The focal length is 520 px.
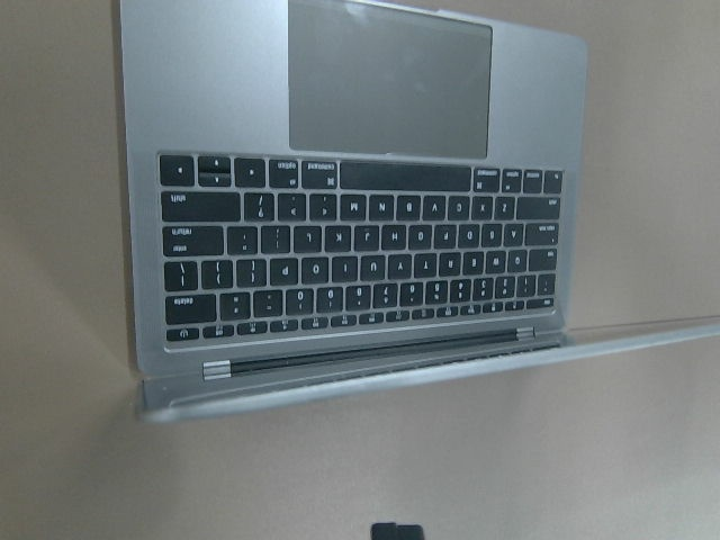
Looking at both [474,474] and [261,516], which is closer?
[261,516]

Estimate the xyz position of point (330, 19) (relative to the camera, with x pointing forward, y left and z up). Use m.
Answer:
(0.298, 0.017, 0.144)

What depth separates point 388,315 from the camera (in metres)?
0.34

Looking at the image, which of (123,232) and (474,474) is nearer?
(123,232)

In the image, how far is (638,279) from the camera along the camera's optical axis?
43.9 centimetres

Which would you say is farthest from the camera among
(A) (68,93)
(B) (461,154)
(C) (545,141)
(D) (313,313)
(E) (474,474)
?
(E) (474,474)

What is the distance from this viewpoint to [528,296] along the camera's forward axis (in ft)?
1.26

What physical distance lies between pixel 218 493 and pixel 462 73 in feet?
1.00

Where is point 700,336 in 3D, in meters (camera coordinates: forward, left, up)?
(0.485, -0.316, -0.059)

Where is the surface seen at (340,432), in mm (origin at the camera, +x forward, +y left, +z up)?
(347, 13, -106)

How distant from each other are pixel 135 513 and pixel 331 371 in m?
0.14

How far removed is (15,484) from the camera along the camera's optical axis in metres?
0.27

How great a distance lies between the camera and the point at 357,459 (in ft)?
1.17

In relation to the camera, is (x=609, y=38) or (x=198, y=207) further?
(x=609, y=38)

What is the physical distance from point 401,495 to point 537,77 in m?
0.31

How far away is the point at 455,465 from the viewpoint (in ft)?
1.28

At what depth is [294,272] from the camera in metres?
0.31

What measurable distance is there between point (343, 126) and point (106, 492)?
9.78 inches

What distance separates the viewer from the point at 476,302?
0.37m

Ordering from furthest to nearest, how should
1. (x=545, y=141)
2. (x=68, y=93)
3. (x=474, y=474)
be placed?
(x=474, y=474) → (x=545, y=141) → (x=68, y=93)

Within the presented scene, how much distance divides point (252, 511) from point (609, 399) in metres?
0.31

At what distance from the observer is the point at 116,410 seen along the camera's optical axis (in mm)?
289

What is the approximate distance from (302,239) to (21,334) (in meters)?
0.15
